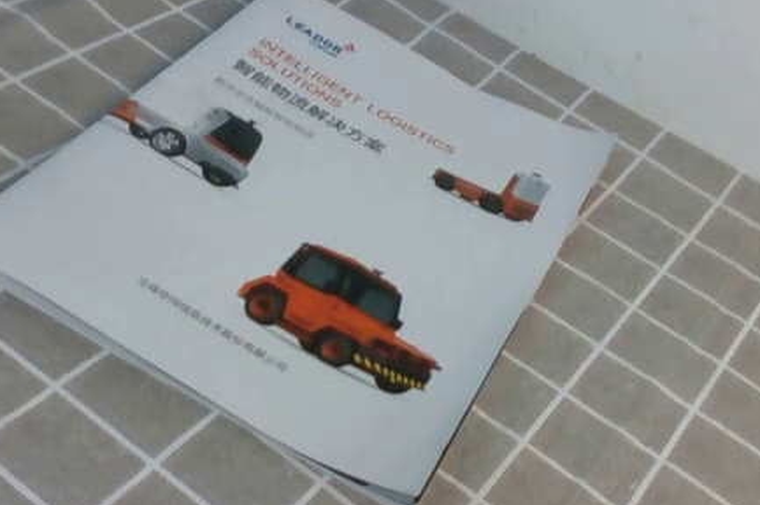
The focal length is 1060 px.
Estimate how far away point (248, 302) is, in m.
0.446
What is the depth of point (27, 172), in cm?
46.3
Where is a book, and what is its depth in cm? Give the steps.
Pixel: (313, 230)
Edge pixels: (116, 107), (510, 329)
Size in pixels = √((510 - 116)² + (329 - 107)²) = 452 px
True size ≈ 21.2 cm
Distance from the camera = focal length · true size / size in pixels = 1060 · 21.2 / 452 = 49.7 cm
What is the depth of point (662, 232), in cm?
55.9
